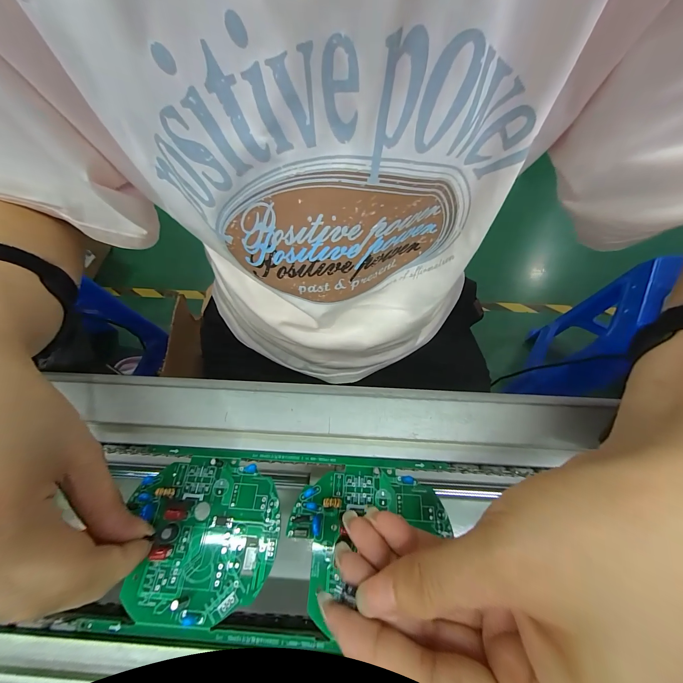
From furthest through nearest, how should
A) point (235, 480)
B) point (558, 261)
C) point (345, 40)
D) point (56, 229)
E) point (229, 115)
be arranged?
point (558, 261) → point (56, 229) → point (235, 480) → point (229, 115) → point (345, 40)

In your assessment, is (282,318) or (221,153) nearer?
(221,153)

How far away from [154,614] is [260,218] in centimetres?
23.7

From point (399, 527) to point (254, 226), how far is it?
0.628 feet

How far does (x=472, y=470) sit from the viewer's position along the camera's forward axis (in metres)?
0.19

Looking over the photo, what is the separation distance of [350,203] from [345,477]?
0.17m

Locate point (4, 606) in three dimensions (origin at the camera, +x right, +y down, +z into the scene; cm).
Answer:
(-13.4, 10.5, 11.4)

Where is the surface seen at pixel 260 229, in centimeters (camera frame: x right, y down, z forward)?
(-5.4, -7.5, 19.3)

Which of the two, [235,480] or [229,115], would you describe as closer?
[229,115]

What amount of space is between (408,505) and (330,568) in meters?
0.06

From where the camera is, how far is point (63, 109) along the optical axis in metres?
0.18

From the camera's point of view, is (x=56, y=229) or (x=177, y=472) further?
(x=56, y=229)

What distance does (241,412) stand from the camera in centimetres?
20.2

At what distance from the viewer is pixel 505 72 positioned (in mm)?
141

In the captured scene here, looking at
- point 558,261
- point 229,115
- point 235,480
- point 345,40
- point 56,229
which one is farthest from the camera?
point 558,261

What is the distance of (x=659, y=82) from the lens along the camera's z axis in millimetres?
126

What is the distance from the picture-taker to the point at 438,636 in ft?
0.37

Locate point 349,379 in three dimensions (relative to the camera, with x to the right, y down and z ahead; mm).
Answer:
(11, 51, 386)

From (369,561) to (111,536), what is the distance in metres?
0.13

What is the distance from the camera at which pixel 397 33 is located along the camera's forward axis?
0.12 m

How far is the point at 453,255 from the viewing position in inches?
8.27

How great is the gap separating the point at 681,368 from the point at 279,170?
8.48 inches

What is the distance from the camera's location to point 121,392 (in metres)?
0.21
